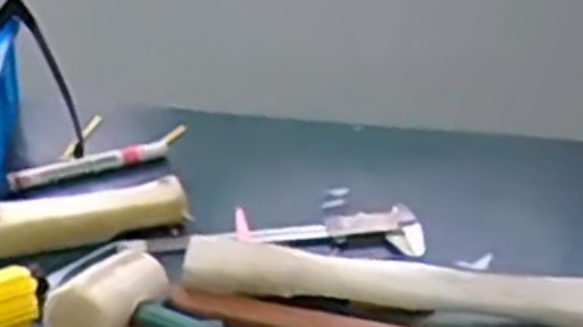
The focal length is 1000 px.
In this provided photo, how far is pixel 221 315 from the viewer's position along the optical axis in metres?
0.670

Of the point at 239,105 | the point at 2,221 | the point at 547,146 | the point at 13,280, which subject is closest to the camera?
the point at 13,280

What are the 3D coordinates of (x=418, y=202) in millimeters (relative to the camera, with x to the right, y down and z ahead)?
(111, 34, 879)

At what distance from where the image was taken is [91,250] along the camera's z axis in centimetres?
76.8

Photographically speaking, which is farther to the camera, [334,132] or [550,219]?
[334,132]

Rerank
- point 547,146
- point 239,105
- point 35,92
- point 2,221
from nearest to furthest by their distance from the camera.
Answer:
point 2,221, point 547,146, point 35,92, point 239,105

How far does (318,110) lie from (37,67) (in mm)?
972

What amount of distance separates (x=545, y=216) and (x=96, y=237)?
0.365m

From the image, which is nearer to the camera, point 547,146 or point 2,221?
point 2,221

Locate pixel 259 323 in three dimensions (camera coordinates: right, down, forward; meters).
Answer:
(-0.021, 0.105, 0.664)

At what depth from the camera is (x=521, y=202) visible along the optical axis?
851mm

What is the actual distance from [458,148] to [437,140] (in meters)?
0.023

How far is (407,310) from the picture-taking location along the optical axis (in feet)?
2.290

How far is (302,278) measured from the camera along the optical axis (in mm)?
693

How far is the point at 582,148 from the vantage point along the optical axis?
3.061 ft

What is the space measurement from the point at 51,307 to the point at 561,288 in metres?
0.339

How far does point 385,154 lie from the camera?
0.918 meters

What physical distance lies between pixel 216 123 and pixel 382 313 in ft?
1.040

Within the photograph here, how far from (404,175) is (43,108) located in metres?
0.401

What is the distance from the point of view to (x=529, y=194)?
85.3 cm

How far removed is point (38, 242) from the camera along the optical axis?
77.0 centimetres

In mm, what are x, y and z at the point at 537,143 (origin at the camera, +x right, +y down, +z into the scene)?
(226, -18, 928)

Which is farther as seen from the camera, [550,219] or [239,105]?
[239,105]
